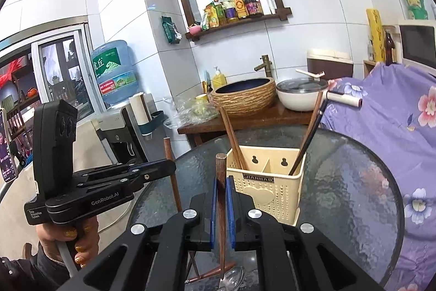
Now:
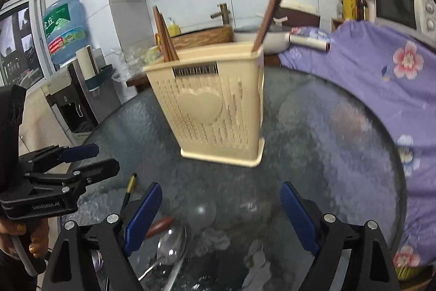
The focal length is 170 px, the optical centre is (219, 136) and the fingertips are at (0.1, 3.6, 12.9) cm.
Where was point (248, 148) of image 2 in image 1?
[287, 219]
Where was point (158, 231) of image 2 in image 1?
[221, 271]
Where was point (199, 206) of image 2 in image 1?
[251, 257]
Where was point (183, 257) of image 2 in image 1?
[238, 287]
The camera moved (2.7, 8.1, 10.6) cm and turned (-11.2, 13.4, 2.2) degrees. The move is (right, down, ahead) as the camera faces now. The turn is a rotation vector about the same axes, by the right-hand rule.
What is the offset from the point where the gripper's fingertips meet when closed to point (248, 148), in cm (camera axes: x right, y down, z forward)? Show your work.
Same point in image 1: (287, 219)
Lens distortion: too large to triangulate
Depth by eye ~ 22.3 cm
Right of the camera = (x - centre x) * depth / focal length = (248 - 219) * 22.3 / 170 = 3.8 cm
Down from the camera = (y - centre y) * depth / focal length = (148 - 136) * 22.3 / 170 = 1.6 cm
From the fingertips = (right, down, depth) - fingertips = (3.8, 1.6, 22.3) - (0.1, 3.6, 12.9) = (3.7, -2.0, 9.4) cm
Between the fingers? no
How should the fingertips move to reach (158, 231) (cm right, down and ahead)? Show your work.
Same point in image 1: (221, 271)
Lens distortion: too large to triangulate
Depth by eye ~ 17.0 cm
Right of the camera ~ -7.3 cm
Down from the camera ~ 11.2 cm
From the fingertips = (right, down, depth) - fingertips = (-7.3, 11.2, 17.0) - (0.1, 3.6, 12.9) = (-7.4, 7.6, 4.1) cm
Between the fingers? no
